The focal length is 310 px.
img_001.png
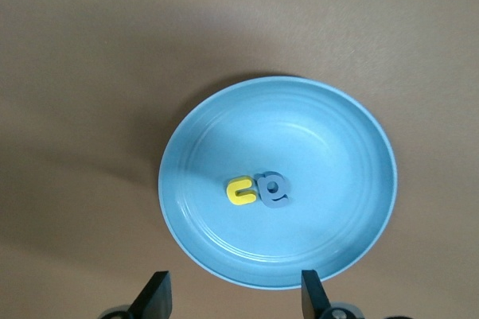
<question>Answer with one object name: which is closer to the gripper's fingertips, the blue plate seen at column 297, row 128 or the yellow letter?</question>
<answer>yellow letter</answer>
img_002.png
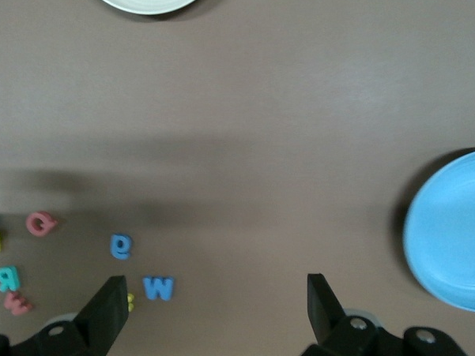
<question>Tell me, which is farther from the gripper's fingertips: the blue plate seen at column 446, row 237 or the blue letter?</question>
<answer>blue plate</answer>
